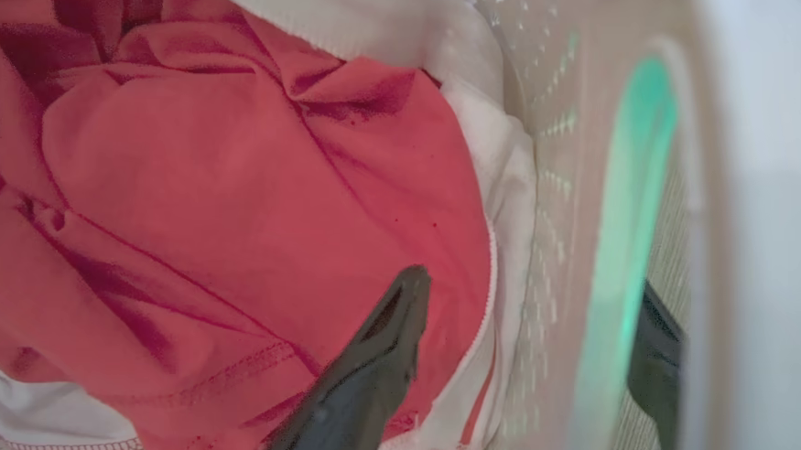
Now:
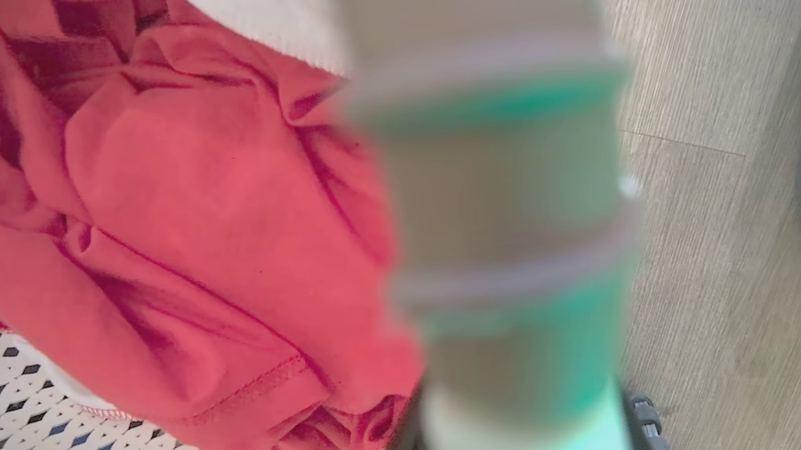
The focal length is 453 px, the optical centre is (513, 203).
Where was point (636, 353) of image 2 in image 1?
out of view
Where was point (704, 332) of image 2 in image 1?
out of view
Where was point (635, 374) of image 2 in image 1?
out of view
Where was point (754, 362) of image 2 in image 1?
out of view
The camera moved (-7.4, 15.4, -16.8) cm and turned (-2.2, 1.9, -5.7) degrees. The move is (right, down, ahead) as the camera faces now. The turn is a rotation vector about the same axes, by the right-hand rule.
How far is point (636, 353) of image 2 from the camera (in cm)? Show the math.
Match in image 1: out of view, so can't triangulate
Estimated depth ≈ 41.1 cm
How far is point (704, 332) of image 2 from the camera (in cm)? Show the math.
Match in image 1: out of view, so can't triangulate
Estimated depth ≈ 40.4 cm
